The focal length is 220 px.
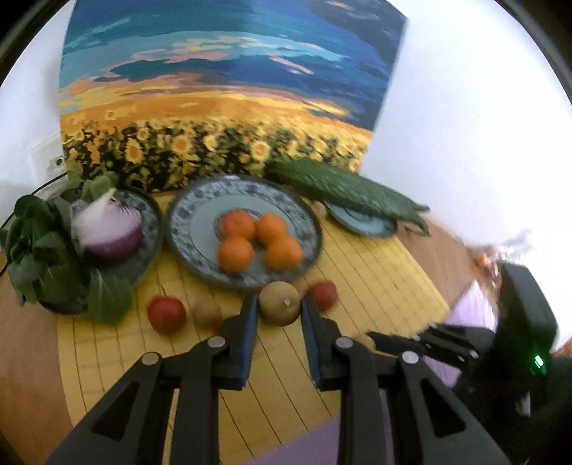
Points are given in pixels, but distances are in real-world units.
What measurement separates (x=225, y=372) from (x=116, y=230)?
143 mm

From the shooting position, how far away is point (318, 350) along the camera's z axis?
7.5 centimetres

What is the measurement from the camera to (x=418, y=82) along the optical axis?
260 mm

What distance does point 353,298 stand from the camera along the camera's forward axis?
0.223 m

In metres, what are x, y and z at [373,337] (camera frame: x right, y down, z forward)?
(0.084, 0.081, 0.164)

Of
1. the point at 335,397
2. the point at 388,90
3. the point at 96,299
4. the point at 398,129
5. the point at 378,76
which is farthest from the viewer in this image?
the point at 398,129

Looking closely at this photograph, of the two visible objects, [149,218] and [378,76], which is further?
[378,76]

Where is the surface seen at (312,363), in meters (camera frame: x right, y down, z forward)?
(0.014, 0.046, 0.075)

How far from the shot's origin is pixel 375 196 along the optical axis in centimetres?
29.5

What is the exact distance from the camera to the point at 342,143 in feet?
1.103

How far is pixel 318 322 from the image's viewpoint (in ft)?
0.297

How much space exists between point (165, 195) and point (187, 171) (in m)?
0.044

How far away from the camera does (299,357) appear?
167mm

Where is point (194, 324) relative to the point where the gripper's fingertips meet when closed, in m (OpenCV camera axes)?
(-0.067, 0.032, 0.033)

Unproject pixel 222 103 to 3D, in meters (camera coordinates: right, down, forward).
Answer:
(-0.065, -0.171, 0.220)

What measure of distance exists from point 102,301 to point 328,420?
199 millimetres

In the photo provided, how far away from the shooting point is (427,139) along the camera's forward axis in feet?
1.067

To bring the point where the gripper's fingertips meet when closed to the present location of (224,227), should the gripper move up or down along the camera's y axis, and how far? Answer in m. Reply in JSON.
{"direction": "up", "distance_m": 0.051}

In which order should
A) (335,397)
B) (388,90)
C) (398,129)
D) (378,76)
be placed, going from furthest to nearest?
(398,129) → (388,90) → (378,76) → (335,397)

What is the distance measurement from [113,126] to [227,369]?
271 mm

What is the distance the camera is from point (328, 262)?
0.249 m

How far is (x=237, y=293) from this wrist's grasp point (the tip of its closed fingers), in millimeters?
73

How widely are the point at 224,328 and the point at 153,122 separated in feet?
0.796

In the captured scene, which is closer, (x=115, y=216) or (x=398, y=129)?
(x=115, y=216)

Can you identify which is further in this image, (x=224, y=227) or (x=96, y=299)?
(x=224, y=227)

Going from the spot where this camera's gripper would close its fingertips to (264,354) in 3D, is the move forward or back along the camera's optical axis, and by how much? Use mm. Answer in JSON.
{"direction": "forward", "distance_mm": 31}

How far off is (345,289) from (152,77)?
1.061 feet
